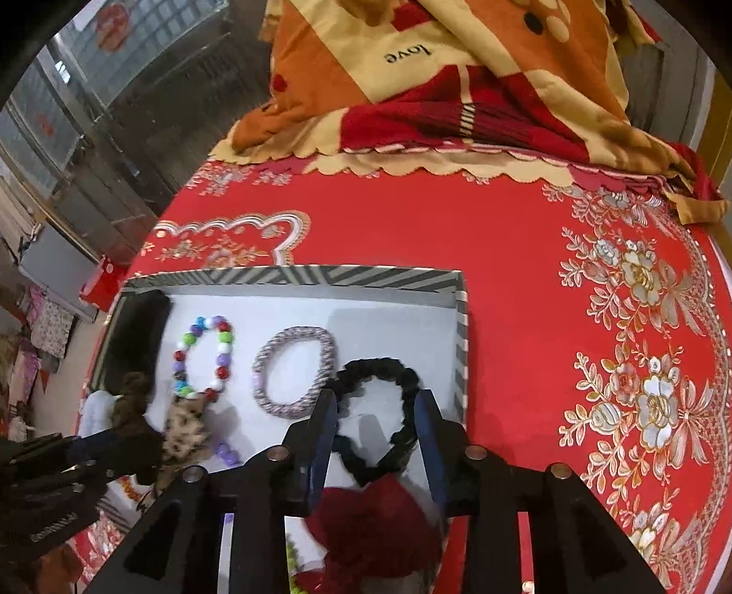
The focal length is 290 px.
### How far into the scene is the spot at (x=325, y=97), counting from the camera?
Approx. 12.1 in

### what is distance between the spot at (x=523, y=508) and the spot at (x=328, y=508)
Approx. 3.9 in

### farther from camera: the spot at (x=328, y=508) than the spot at (x=383, y=81)? (Y/N)
N

### The spot at (x=271, y=321) nearer to the lens than the spot at (x=523, y=508)? (Y/N)
N

